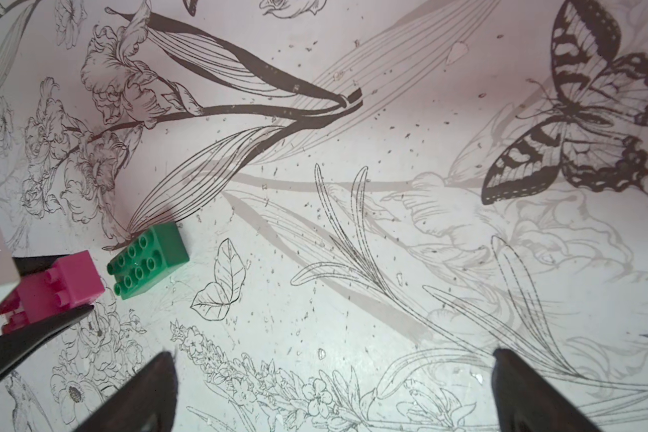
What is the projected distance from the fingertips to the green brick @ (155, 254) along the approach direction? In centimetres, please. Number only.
13.2

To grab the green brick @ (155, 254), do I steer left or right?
left

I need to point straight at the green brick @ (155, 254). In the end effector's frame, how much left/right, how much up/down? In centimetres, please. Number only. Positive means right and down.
[-13.0, 6.7]

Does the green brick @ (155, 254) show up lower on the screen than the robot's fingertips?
no

